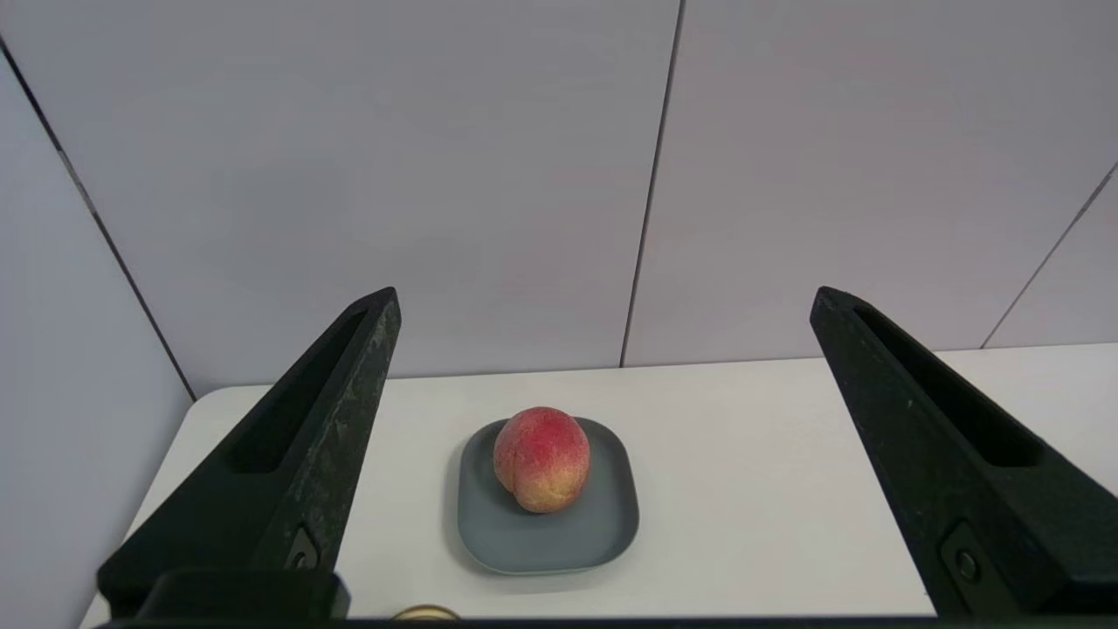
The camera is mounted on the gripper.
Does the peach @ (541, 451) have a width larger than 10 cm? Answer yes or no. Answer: No
